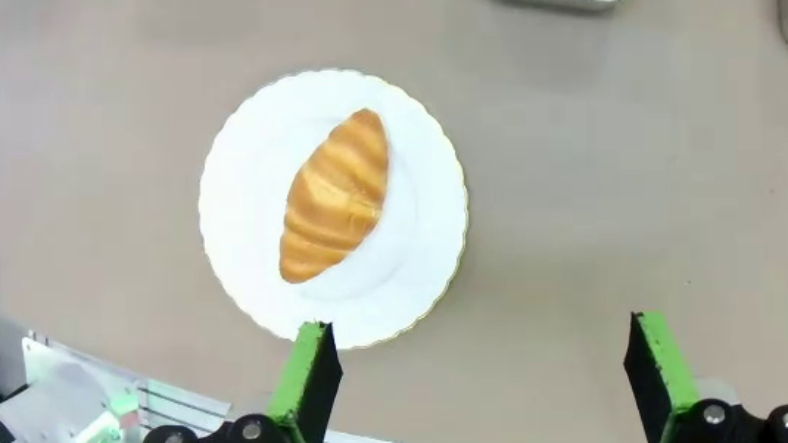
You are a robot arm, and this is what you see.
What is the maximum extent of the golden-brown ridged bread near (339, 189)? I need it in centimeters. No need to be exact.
11
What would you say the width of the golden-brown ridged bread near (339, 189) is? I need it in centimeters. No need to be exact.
7
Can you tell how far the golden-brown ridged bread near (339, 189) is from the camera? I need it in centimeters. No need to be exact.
37
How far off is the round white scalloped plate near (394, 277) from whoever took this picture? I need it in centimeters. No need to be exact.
41
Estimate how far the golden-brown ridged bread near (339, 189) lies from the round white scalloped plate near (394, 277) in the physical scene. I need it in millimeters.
85
